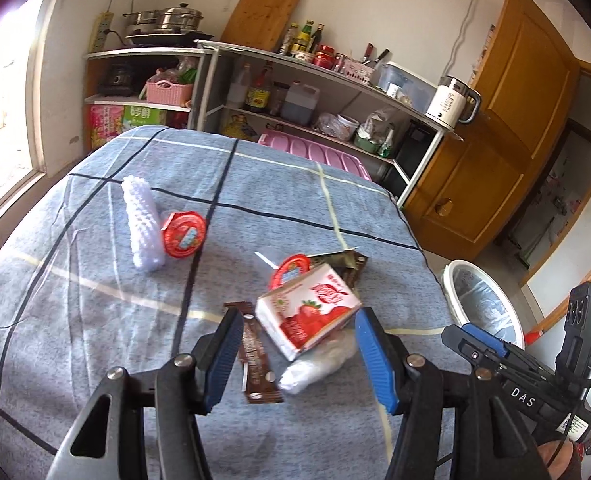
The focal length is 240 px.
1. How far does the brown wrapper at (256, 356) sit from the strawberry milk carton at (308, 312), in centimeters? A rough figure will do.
5cm
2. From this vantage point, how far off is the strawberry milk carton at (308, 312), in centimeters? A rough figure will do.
18cm
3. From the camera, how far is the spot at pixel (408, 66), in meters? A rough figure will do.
1.03m
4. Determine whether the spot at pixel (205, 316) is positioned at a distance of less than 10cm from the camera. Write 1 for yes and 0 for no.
0
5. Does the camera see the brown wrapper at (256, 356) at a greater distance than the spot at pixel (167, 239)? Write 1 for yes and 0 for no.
0
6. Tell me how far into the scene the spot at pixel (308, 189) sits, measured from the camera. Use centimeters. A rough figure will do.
40cm
